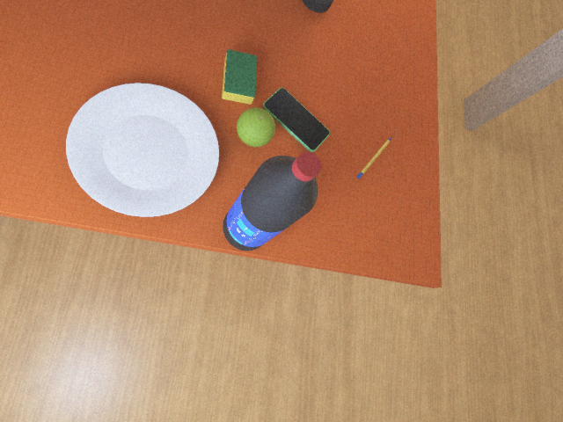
Camera-to-sponge located at (239,76) range (mm)?
=> 767mm
From the camera's point of view, which is nearer: the phone located at (296,120) or the plate located at (142,149)?
=> The plate
Now find how far pixel (433,330) is from pixel (261,127). [mm]
=> 1302mm
